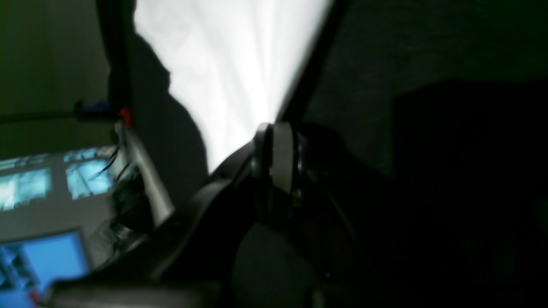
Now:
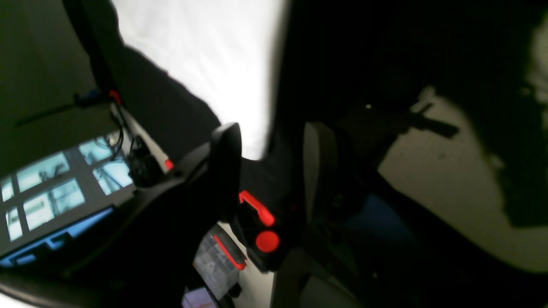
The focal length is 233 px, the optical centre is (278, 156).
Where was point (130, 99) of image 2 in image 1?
[144, 125]
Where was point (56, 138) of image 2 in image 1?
[36, 141]
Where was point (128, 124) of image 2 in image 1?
[128, 146]
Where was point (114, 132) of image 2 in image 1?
[109, 147]
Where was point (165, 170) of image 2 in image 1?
[157, 215]
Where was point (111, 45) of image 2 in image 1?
[145, 60]
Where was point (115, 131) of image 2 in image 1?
[110, 146]
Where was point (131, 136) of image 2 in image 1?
[128, 159]
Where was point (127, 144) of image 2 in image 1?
[119, 165]
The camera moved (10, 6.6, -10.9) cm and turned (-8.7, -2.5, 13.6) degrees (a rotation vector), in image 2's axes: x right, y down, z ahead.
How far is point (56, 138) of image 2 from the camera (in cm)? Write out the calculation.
Match in image 1: (36, 141)
Lens distortion: too large to triangulate
Depth by eye ≈ 67.6 cm
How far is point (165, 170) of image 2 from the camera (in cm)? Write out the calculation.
Match in image 1: (157, 215)
Lens distortion: small
Corrected for the turn = (157, 215) rotated by (8.7, 2.5, -13.6) degrees = (186, 202)
Disparity in y = 202 - 170 = 32 px
Pixels from centre = 202 - 156 = 46 px
Depth = (focal length × move down - pixels from centre × move ahead) / disparity = (233 × 6.6 - 46 × (-10.9)) / 32 = (1537.8 - (-501.4)) / 32 = 2039.2 / 32 = 63.7 cm
